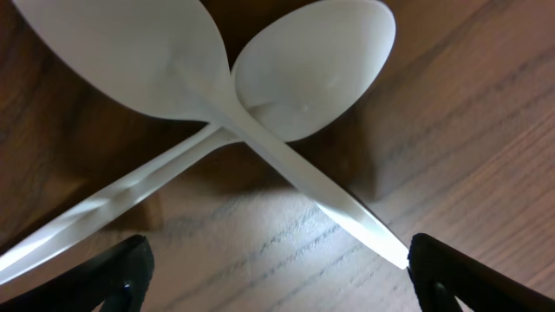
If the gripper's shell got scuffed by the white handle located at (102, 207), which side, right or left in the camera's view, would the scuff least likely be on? Right
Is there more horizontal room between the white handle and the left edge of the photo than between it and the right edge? No
